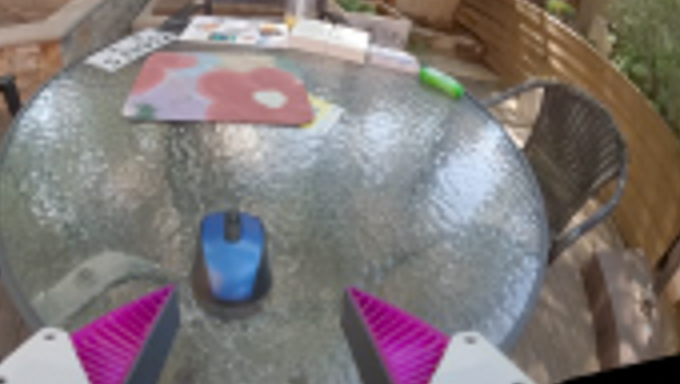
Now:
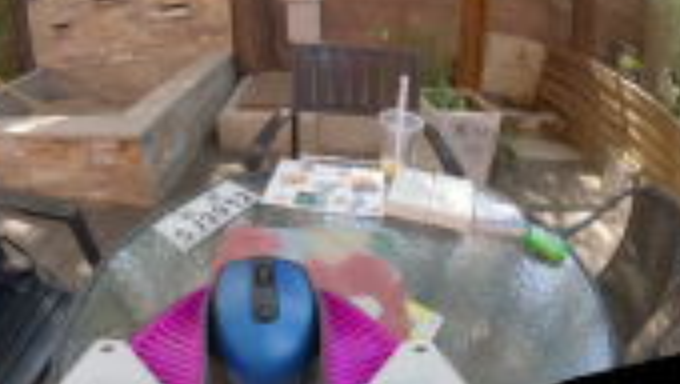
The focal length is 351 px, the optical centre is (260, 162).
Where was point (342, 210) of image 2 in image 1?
[250, 43]
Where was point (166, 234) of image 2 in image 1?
[95, 63]
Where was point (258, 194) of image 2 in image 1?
[175, 35]
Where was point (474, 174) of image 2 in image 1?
hidden
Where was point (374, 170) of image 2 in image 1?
[278, 23]
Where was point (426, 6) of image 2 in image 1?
out of view
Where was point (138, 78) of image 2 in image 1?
out of view
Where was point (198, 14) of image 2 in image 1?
out of view
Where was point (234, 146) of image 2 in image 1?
hidden
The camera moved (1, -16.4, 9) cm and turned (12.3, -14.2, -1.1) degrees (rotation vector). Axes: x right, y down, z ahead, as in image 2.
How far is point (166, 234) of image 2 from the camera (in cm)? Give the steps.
Same point in image 1: (95, 63)
Lens distortion: too large to triangulate
Depth by eye: about 53.7 cm
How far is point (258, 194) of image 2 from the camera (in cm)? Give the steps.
Same point in image 1: (175, 35)
Lens distortion: too large to triangulate
Depth by eye: about 62.9 cm
